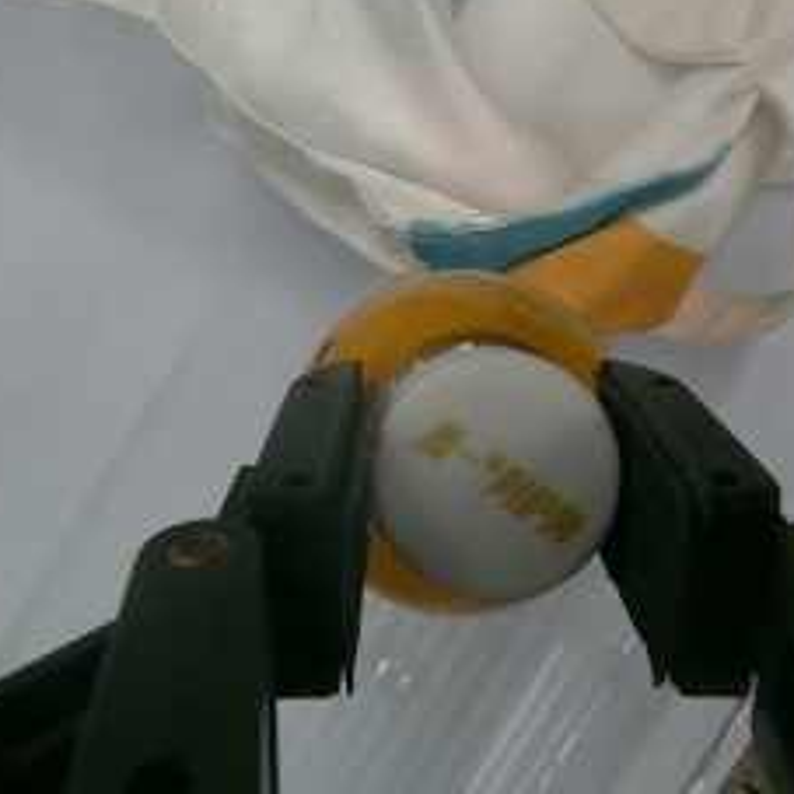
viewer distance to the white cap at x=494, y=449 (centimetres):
9.1
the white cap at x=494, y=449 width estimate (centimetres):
2.9
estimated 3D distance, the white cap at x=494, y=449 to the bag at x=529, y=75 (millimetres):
241
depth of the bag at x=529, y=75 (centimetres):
29.4
